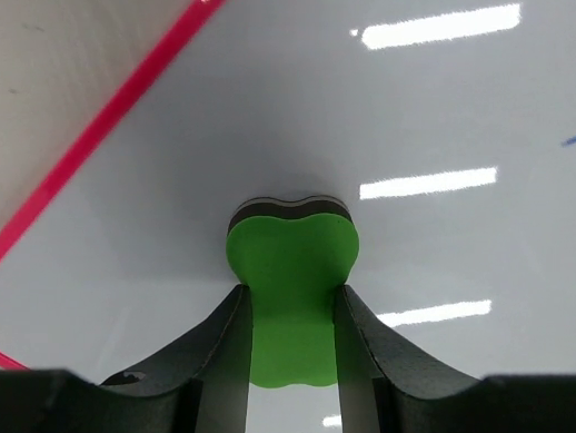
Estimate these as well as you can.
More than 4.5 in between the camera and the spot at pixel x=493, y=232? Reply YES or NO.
YES
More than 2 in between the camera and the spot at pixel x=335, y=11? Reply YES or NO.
YES
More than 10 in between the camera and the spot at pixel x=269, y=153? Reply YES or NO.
NO
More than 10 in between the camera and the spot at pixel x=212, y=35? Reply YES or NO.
NO
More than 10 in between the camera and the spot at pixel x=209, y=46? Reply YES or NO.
NO
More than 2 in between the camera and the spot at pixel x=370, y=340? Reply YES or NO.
YES
